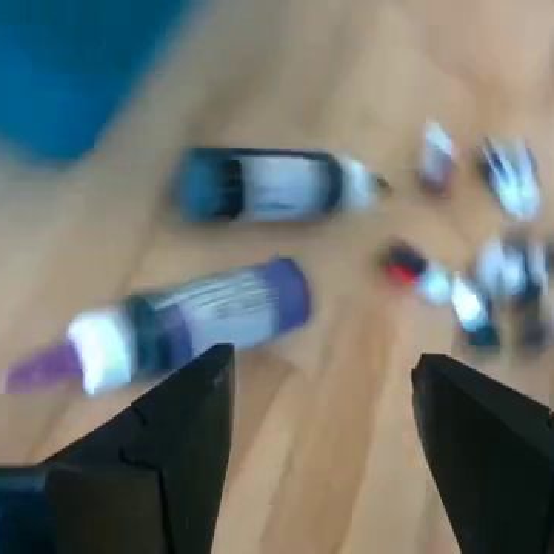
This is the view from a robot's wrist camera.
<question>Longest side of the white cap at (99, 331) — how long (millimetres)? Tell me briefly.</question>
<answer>The object referred to as the white cap at (99, 331) is roughly 28 millimetres long.</answer>
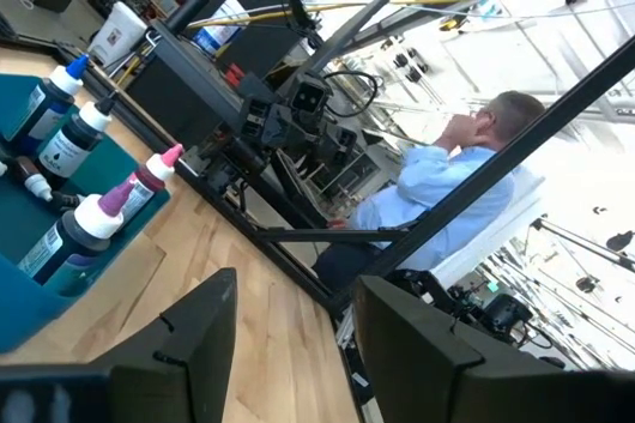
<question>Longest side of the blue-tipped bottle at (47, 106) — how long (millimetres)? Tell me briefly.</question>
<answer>The object referred to as the blue-tipped bottle at (47, 106) is roughly 109 millimetres long.</answer>
